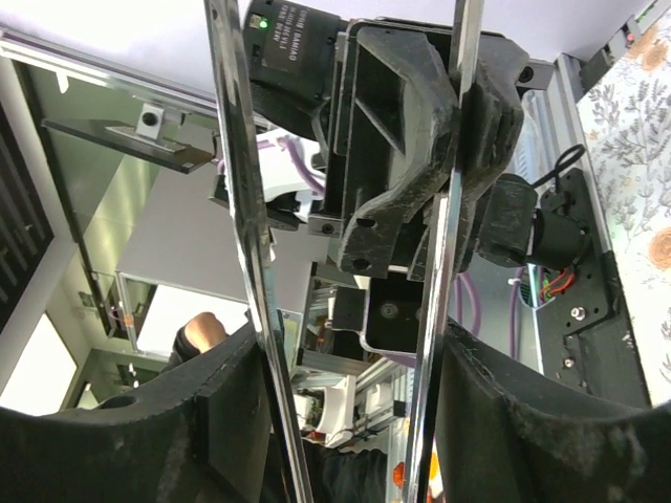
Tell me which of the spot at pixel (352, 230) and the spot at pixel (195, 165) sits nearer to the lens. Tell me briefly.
That would be the spot at pixel (352, 230).

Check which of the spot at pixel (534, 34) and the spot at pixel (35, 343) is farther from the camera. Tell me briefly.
That's the spot at pixel (35, 343).

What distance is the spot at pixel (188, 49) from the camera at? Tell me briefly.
I'd estimate 70.4 centimeters.

